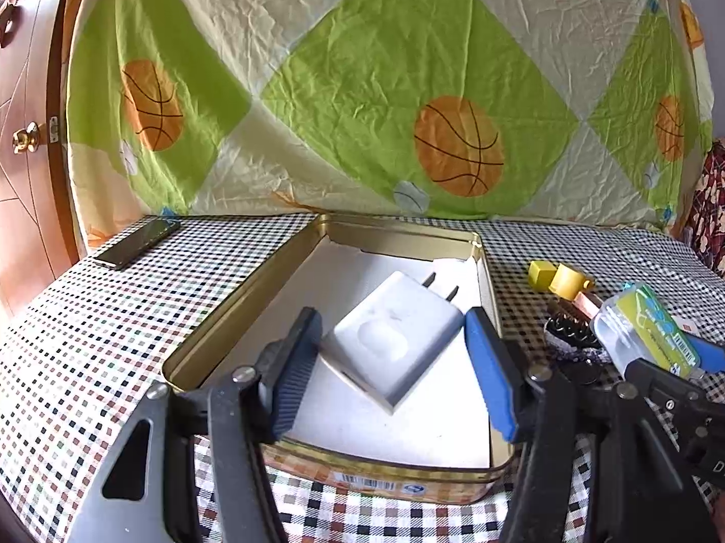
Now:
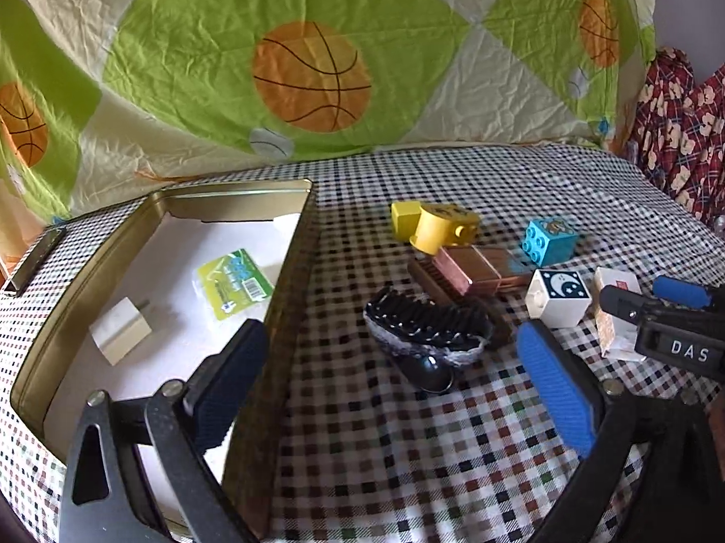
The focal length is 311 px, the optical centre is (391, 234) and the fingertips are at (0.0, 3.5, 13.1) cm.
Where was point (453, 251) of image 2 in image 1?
[588, 296]
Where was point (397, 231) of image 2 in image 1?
[536, 282]
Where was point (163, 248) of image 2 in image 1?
[324, 267]
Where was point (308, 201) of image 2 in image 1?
[477, 250]
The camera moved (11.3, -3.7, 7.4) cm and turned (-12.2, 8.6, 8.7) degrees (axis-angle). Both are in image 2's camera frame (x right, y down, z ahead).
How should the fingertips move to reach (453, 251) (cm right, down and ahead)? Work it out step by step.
Match in image 1: (588, 296)
Lens distortion: too large to triangulate
Estimated depth ≈ 21.7 cm
Right of the camera = (x - centre x) × depth / focal length = (453 - 391) × 21.7 / 311 = 4.3 cm
Down from the camera = (y - centre y) × depth / focal length = (251 - 234) × 21.7 / 311 = 1.2 cm
From the fingertips = (right, down, depth) - fingertips = (4.3, 1.2, 21.7) - (0.0, 3.5, 13.1) = (4.3, -2.3, 8.6) cm
Between the fingers? no
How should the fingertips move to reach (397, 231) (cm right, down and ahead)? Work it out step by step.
Match in image 1: (536, 282)
Lens distortion: too large to triangulate
Estimated depth ≈ 28.1 cm
Right of the camera = (x - centre x) × depth / focal length = (397 - 391) × 28.1 / 311 = 0.5 cm
Down from the camera = (y - centre y) × depth / focal length = (231 - 234) × 28.1 / 311 = -0.3 cm
From the fingertips = (right, down, depth) - fingertips = (0.5, -0.3, 28.1) - (0.0, 3.5, 13.1) = (0.5, -3.8, 15.0) cm
Between the fingers? no
